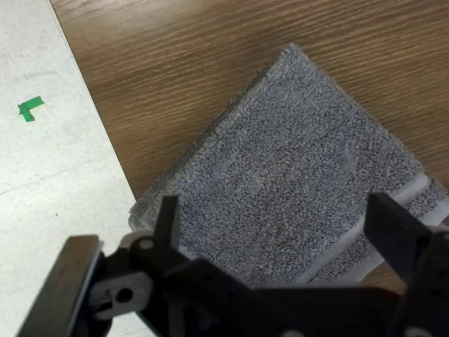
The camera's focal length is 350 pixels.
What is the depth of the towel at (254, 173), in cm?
25.1
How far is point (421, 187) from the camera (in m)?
0.24
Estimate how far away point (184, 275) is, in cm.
9.1
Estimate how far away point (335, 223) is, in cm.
24.6
